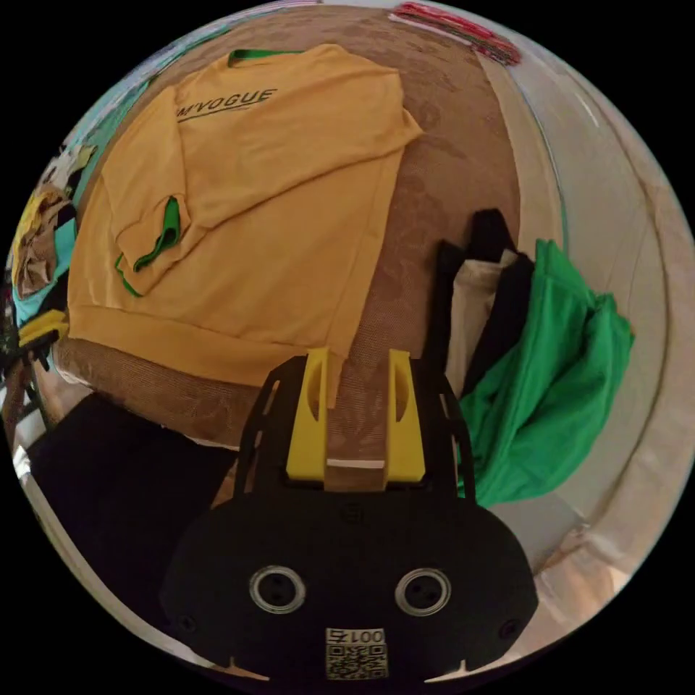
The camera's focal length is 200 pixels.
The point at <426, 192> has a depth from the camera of 16.2 cm.
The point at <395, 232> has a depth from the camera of 17.3 cm.
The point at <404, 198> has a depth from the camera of 16.1 cm.
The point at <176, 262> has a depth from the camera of 14.3 cm.
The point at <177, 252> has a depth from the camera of 13.9 cm.
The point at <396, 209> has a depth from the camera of 16.3 cm.
